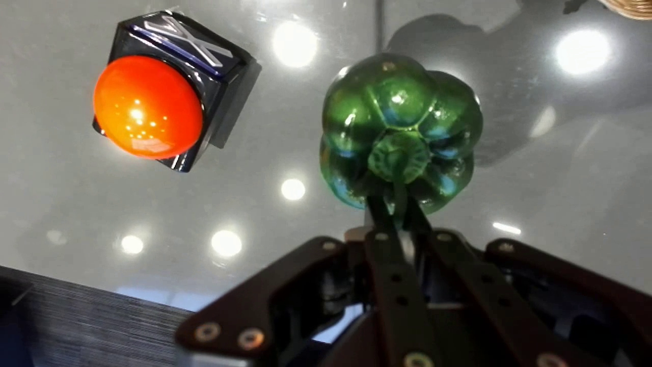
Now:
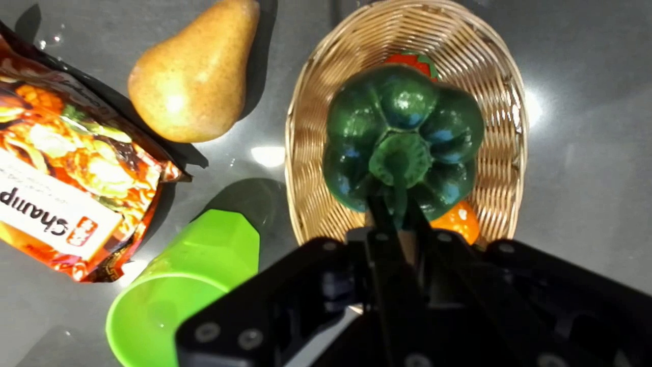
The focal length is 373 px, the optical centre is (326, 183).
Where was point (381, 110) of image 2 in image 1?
moved
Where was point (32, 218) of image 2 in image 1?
out of view
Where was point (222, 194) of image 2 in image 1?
out of view
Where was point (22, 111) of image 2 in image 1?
out of view
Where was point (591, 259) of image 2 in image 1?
out of view
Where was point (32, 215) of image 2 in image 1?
out of view
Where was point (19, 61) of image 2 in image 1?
out of view
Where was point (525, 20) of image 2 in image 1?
out of view
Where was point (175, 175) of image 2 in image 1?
out of view
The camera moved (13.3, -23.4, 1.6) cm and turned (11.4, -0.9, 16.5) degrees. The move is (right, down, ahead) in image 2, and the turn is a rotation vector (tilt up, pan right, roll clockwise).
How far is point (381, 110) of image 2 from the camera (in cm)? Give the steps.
Same point in image 1: it moved, so can't triangulate
Estimated depth ≈ 17.3 cm
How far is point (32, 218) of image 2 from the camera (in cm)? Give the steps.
Same point in image 1: out of view, so can't triangulate
Estimated depth ≈ 27.4 cm
